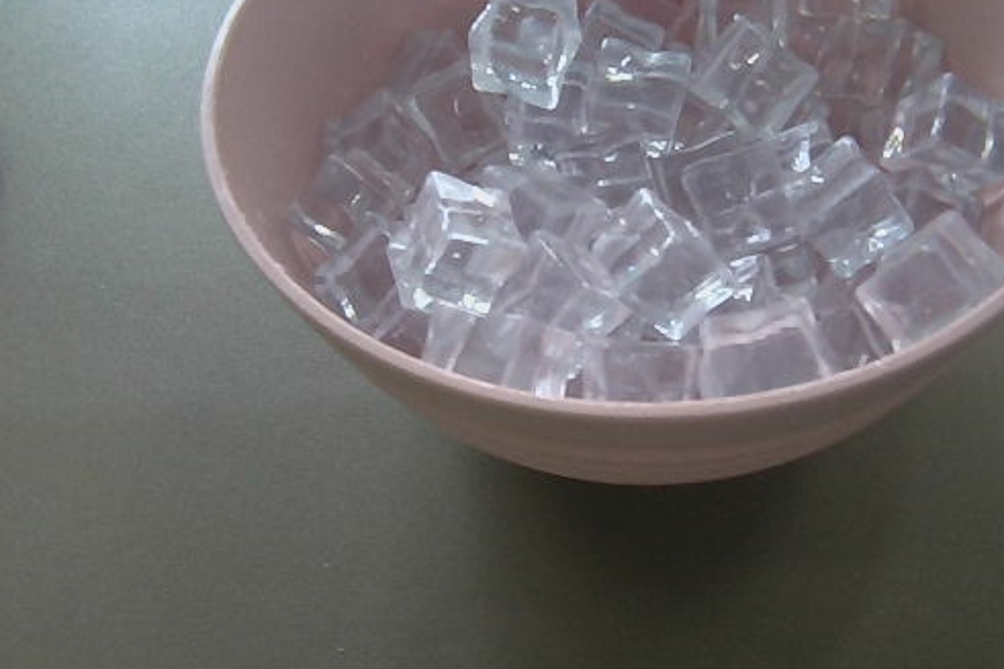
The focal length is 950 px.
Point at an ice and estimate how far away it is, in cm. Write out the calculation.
Location: (933, 279)
Edge pixels: (875, 321), (982, 241)
Size in the image = sqrt((982 - 875)^2 + (321 - 241)^2) = 134 px
True size ≈ 2.8 cm
Depth = focal length * true size / size in the image = 950 * 2.8 / 134 = 19.9 cm
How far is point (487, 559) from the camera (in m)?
0.248
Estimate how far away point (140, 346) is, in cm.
29.4
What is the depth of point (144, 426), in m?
0.278
